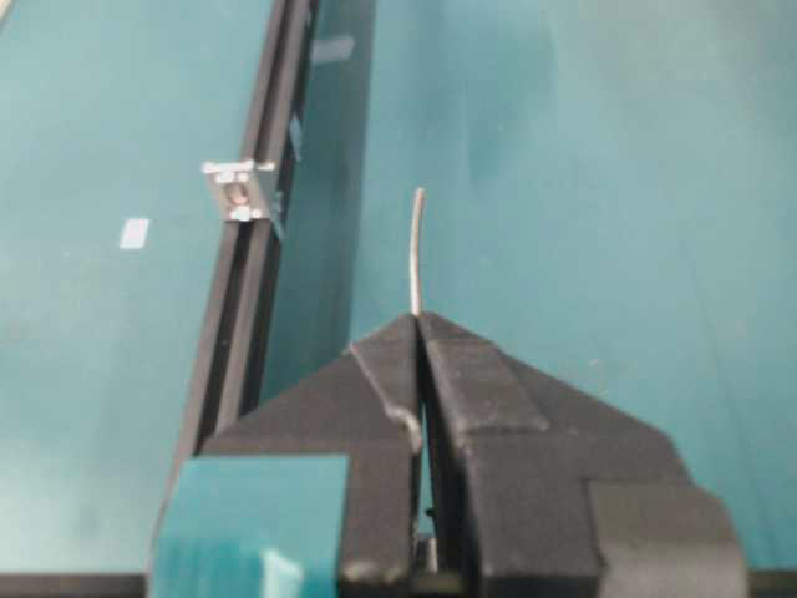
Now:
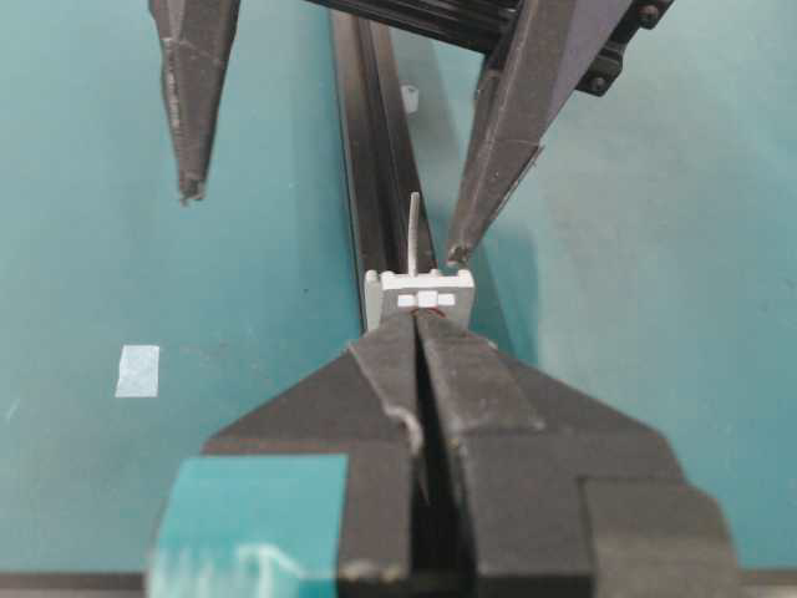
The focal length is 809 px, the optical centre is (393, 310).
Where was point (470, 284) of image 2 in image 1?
[250, 168]
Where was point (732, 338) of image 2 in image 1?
[517, 204]
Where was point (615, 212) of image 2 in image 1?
[469, 120]
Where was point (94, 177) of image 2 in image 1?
[130, 119]
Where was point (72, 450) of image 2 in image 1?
[93, 276]
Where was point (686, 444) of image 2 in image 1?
[454, 271]
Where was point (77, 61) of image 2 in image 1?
[133, 40]
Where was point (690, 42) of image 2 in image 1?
out of view
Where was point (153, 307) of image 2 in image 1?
[150, 197]
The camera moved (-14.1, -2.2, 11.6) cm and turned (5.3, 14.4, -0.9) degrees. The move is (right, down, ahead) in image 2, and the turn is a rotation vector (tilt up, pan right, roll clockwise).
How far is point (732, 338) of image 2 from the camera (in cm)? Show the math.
Match in image 1: (517, 204)
Lens distortion: small
With the camera's turn undone = (517, 204) rotated by (-5.3, -14.4, 0.9) degrees = (313, 281)
Disparity in x = 313 - 732 = -419 px
Pixels from centre = 313 - 393 = -80 px
Depth = (focal length · move right - pixels from centre · move ahead) / disparity = (809 · (-14.1) - (-80) · 11.6) / (-419) = (-11406.9 - (-928)) / (-419) = -10478.9 / (-419) = 25.0 cm
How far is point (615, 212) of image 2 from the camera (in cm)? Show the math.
Match in image 1: (469, 120)
Lens distortion: small
With the camera's turn undone = (469, 120) rotated by (-5.3, -14.4, 0.9) degrees = (267, 196)
Disparity in x = 267 - 615 = -348 px
Pixels from centre = 267 - 393 = -126 px
Depth = (focal length · move right - pixels from centre · move ahead) / disparity = (809 · (-14.1) - (-126) · 11.6) / (-348) = (-11406.9 - (-1461.6)) / (-348) = -9945.3 / (-348) = 28.6 cm
